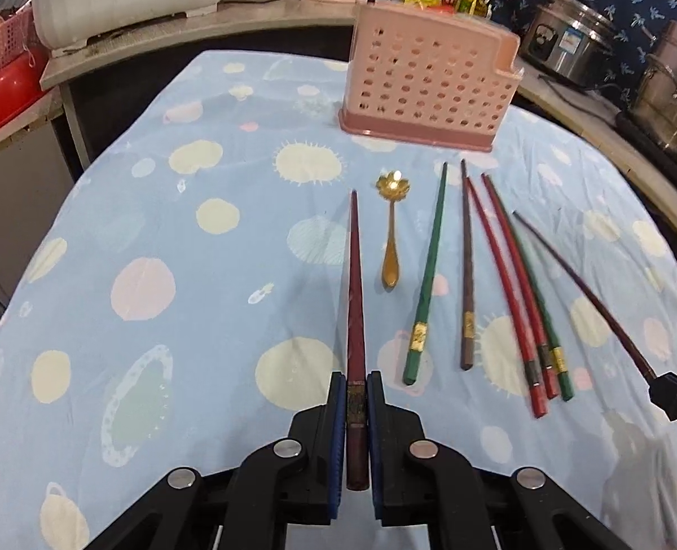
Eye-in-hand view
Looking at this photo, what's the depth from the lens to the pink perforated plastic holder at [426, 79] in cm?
roughly 30.4 cm
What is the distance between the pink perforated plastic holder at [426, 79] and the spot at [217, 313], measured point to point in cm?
roughly 29.2 cm
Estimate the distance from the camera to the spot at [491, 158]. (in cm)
roughly 36.1 cm
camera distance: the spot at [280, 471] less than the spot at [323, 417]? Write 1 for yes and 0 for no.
1
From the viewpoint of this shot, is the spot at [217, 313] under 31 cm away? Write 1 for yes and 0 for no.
1
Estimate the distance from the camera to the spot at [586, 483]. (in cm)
roughly 15.0 cm
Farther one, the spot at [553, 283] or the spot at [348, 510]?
the spot at [553, 283]
